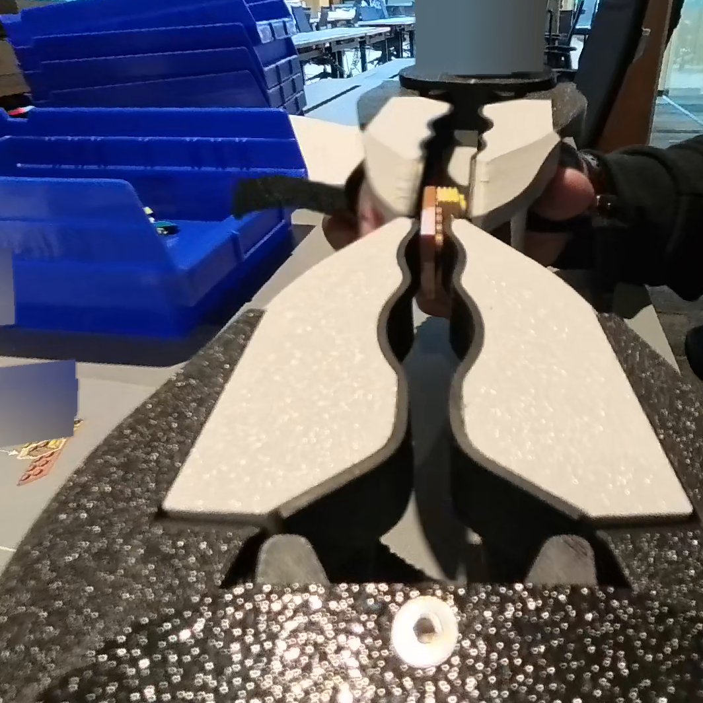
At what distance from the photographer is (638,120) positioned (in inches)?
52.54

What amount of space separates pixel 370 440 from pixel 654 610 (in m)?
0.037

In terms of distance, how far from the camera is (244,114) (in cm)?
44.5

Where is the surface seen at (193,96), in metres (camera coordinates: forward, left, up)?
(0.643, 0.187, 0.315)

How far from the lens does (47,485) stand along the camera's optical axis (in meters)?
0.254

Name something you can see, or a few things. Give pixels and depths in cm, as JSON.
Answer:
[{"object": "long orange studded plate", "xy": [435, 253], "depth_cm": 12.0}, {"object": "small yellow brick", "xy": [450, 199], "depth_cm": 13.0}]

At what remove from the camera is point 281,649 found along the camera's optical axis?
0.178 ft

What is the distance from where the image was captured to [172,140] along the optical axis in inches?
18.65

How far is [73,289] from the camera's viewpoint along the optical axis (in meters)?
0.338

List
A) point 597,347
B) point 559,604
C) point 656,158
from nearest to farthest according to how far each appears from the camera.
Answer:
point 559,604 → point 597,347 → point 656,158

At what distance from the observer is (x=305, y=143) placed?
549 mm

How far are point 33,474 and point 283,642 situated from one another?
0.792ft

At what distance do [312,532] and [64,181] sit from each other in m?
0.276

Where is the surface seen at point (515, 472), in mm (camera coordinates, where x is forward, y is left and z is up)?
(68, -21, -15)

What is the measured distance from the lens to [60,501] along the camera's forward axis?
7.4cm

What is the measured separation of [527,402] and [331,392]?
29 millimetres

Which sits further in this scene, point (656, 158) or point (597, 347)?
point (656, 158)
